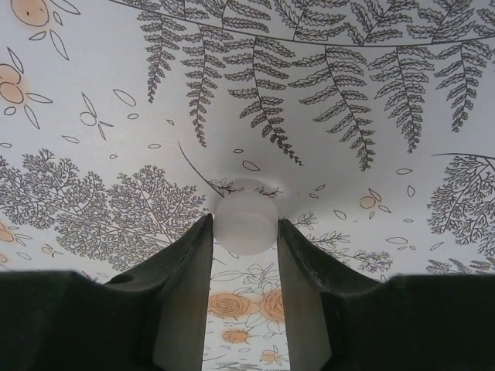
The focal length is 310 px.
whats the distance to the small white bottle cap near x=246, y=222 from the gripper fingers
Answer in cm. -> Around 0.8 cm
